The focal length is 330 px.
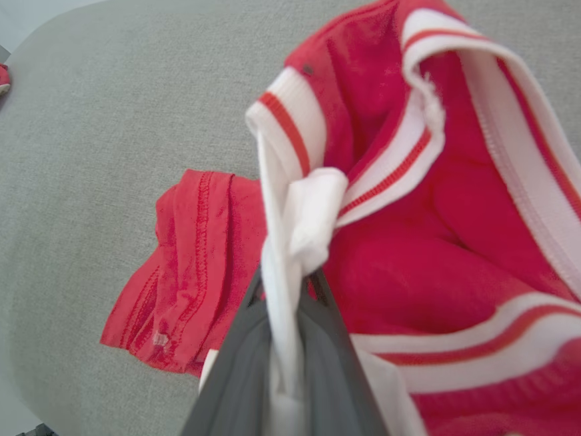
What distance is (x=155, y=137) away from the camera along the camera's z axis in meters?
0.277

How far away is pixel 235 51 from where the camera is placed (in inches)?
11.26

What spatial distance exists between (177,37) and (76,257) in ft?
0.776

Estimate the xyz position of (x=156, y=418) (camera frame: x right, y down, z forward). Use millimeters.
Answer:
(-76, 114, 188)

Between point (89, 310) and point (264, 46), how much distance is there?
0.804ft

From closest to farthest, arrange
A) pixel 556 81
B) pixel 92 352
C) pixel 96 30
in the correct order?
pixel 556 81
pixel 92 352
pixel 96 30

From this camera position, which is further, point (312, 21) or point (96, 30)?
point (96, 30)

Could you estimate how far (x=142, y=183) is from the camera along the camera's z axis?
0.858ft

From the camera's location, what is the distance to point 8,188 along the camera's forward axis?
0.346 metres

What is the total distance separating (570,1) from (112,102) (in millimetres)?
377

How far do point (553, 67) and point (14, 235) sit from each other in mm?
441

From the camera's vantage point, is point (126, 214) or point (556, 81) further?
point (126, 214)

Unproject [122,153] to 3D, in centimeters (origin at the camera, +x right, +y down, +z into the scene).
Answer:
(-14.7, -5.7, 28.7)

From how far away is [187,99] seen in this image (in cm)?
28.2

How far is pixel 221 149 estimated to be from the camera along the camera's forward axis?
0.241 m

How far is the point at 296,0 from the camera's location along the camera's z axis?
0.278m

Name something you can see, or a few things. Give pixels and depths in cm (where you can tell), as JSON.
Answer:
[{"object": "gray cushion", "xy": [94, 118], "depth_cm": 32.7}, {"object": "red shirt", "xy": [421, 265]}]

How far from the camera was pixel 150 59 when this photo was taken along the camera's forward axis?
336 mm
